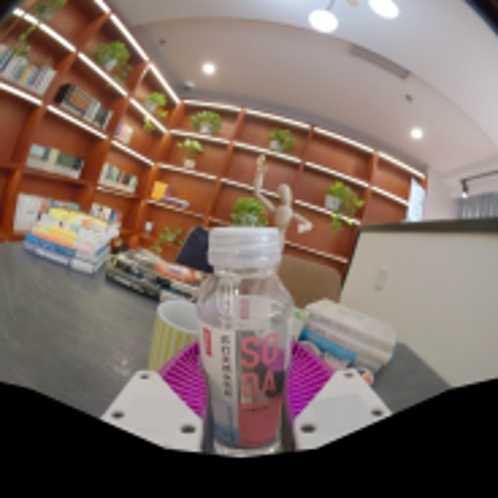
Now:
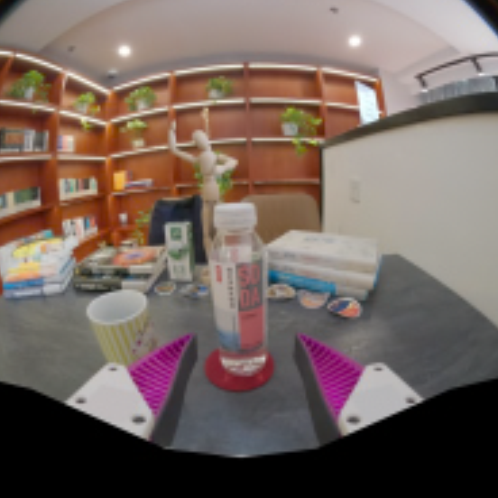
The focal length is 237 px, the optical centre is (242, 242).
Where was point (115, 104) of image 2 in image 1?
[180, 116]
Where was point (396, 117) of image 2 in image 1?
[438, 223]
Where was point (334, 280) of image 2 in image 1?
[356, 350]
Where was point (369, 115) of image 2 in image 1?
[415, 213]
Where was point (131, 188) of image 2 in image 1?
[166, 202]
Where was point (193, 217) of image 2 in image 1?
hidden
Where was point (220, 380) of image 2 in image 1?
hidden
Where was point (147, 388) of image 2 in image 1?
on the gripper
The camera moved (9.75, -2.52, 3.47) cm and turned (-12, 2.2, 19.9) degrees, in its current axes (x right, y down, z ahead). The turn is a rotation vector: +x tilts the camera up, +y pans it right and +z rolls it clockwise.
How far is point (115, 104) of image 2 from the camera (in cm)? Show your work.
Same point in image 1: (180, 116)
Lens distortion: too large to triangulate
Estimated depth: about 217.9 cm
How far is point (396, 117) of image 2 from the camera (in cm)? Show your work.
Same point in image 1: (438, 223)
Lens distortion: too large to triangulate
Estimated depth: about 49.3 cm
